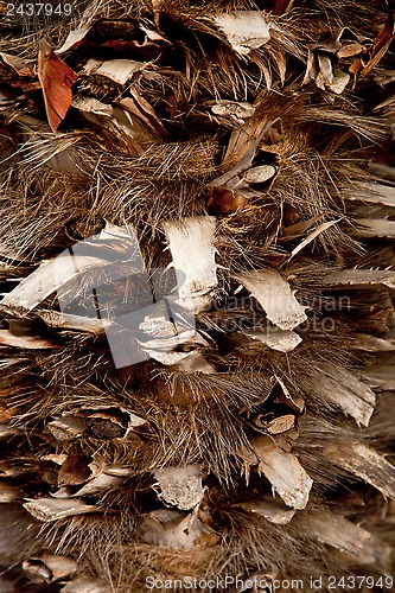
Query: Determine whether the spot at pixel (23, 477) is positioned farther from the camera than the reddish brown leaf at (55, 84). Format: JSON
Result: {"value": true}
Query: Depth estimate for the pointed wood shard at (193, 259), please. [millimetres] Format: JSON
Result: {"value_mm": 874}
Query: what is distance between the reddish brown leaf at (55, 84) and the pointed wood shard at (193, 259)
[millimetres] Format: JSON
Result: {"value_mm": 176}
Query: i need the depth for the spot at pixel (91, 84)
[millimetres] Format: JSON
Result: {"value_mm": 885}
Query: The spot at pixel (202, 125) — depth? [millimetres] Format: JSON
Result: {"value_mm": 916}
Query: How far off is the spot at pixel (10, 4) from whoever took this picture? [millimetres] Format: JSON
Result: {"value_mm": 939}
